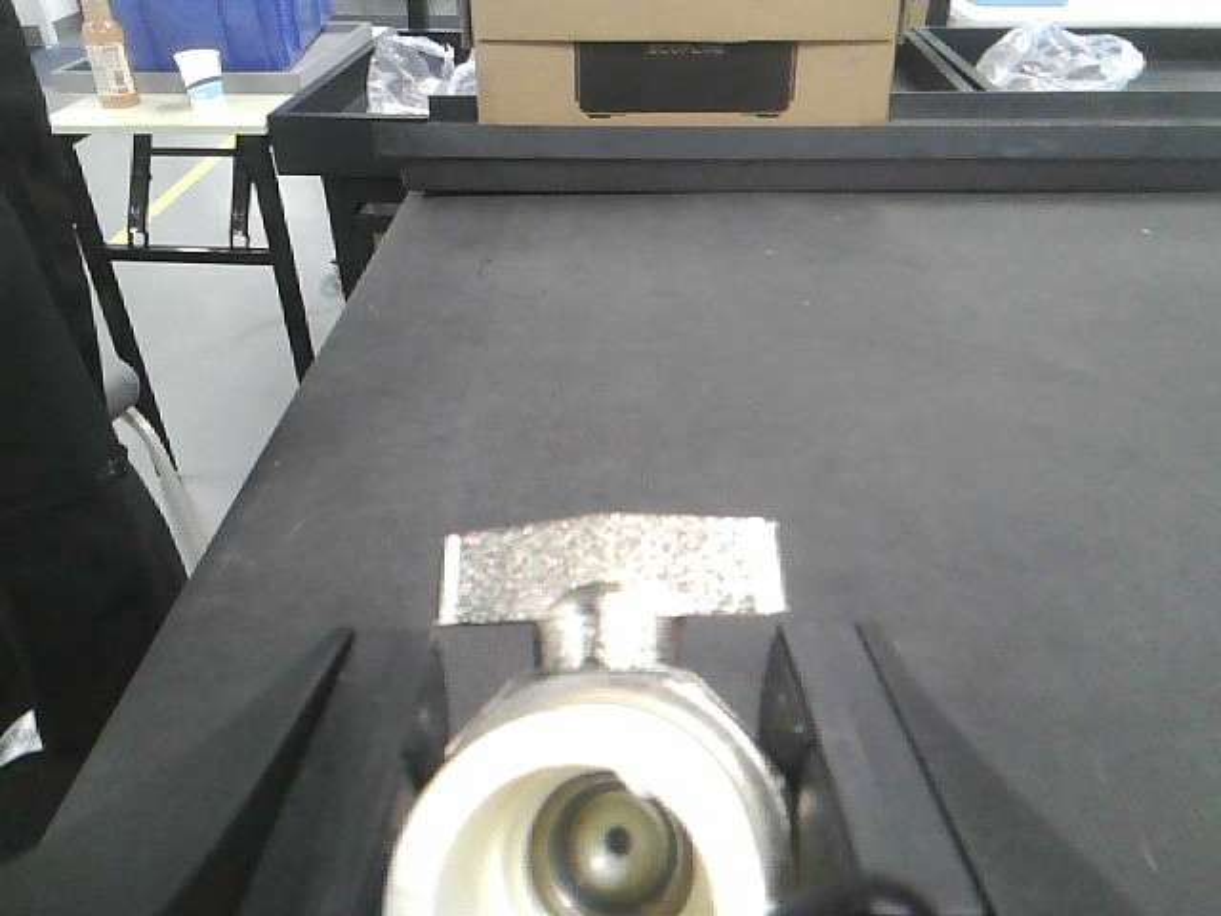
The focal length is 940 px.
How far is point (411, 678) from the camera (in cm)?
10.0
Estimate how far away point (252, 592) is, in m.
0.536
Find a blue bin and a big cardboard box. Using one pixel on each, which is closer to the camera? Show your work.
Blue bin: at (260, 37), depth ≈ 159.3 cm
Big cardboard box: at (561, 62), depth ≈ 102.6 cm
Comparison: 102.6 < 159.3
Closer: big cardboard box
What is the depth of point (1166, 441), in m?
0.652
